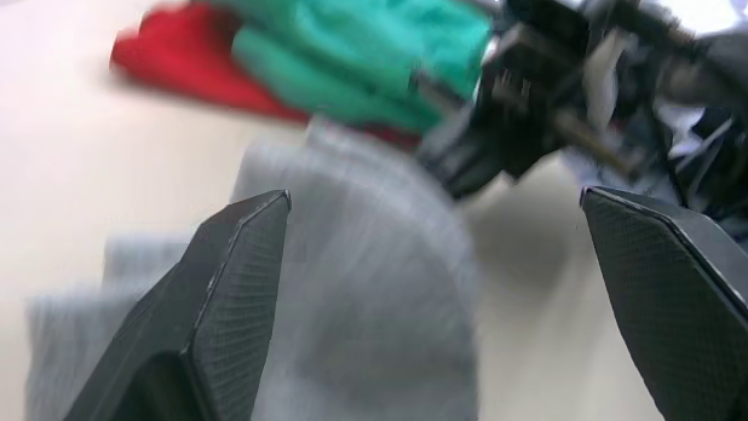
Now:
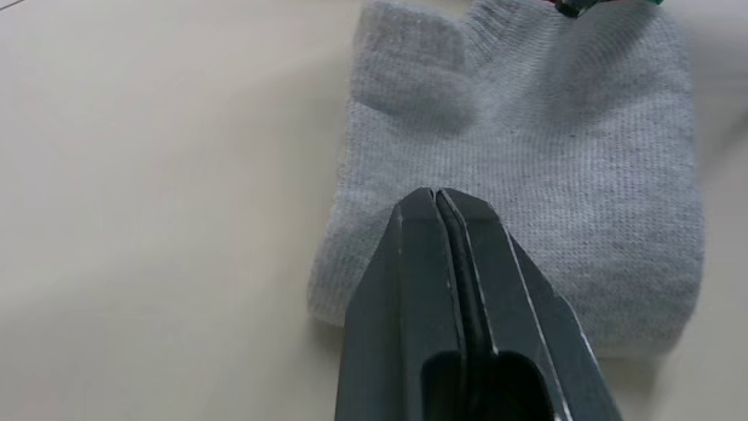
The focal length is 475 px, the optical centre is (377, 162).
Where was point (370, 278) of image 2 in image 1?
on the gripper
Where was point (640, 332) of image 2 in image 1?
out of view
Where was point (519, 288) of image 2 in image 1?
on the gripper
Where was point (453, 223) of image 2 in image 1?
out of view
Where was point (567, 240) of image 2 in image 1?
out of view
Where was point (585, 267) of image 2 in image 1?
out of view
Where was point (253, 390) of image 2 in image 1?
out of view
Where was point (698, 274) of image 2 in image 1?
out of view
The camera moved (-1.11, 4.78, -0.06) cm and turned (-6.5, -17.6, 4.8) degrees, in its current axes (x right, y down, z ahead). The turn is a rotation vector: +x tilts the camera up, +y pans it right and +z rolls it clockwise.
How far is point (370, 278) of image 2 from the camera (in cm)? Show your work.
In image 1: it moves with the camera, so can't triangulate
Depth: about 6.9 cm
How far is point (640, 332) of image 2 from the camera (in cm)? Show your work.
In image 1: out of view, so can't triangulate
Depth: about 9.1 cm
